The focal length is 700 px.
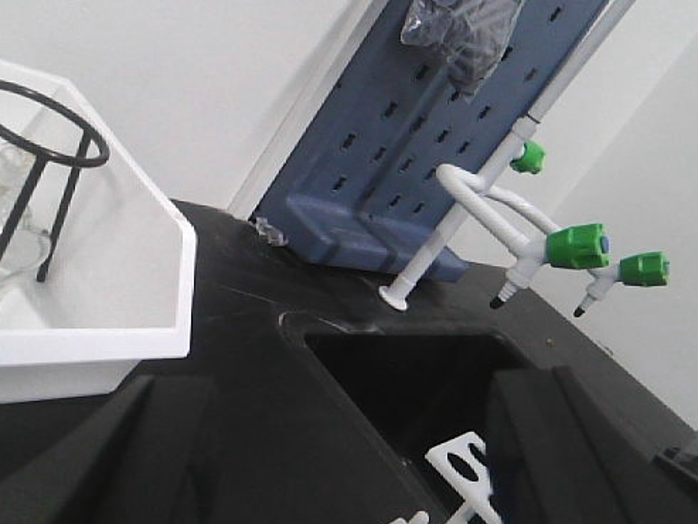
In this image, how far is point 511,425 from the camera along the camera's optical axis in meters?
0.10

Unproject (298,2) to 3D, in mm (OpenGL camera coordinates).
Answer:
(-51, 260, -689)

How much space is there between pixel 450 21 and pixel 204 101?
10.29 inches

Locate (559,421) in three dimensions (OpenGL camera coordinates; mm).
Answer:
(33, -25, -110)

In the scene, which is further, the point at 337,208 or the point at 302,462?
the point at 337,208

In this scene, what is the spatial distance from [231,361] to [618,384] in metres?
0.90

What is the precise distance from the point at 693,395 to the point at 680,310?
0.512 feet

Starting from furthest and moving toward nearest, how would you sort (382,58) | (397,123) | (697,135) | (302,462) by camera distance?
(697,135), (397,123), (382,58), (302,462)

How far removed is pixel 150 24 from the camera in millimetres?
604

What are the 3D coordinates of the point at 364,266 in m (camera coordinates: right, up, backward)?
(0.020, -0.006, -0.872)

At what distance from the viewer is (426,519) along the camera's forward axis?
41.6 centimetres

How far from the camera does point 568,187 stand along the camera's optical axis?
1452mm

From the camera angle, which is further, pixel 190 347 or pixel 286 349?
pixel 286 349

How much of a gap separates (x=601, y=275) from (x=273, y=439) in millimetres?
518

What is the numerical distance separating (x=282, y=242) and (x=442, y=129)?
0.30 metres

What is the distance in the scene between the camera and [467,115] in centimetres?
96.0

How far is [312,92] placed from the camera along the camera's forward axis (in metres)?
0.77

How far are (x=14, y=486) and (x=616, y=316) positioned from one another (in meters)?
1.42

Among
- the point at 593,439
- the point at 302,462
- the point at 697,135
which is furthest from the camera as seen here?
the point at 697,135

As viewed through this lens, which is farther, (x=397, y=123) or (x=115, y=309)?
(x=397, y=123)

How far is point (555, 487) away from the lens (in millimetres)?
92

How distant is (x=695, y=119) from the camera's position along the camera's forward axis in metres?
1.32

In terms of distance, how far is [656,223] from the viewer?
4.429 ft
